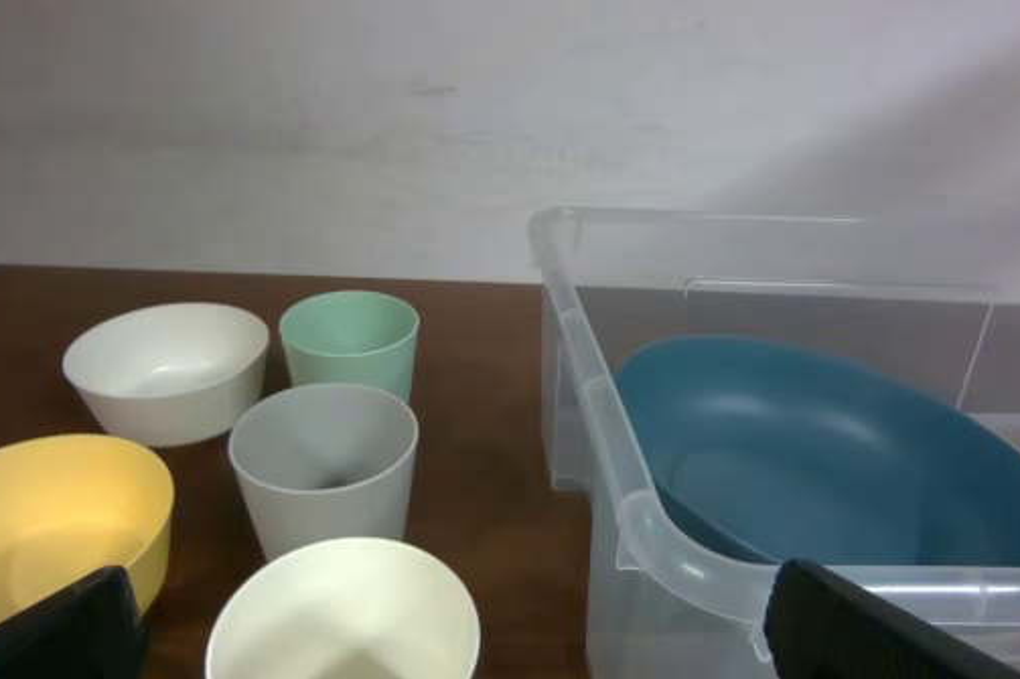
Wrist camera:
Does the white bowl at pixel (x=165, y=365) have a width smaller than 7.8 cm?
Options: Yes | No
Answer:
No
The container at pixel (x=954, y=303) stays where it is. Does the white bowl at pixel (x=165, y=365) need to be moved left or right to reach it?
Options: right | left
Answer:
right
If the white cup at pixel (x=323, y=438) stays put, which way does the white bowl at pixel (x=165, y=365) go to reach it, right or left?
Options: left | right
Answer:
right
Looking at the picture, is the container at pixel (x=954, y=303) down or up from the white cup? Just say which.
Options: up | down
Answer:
up
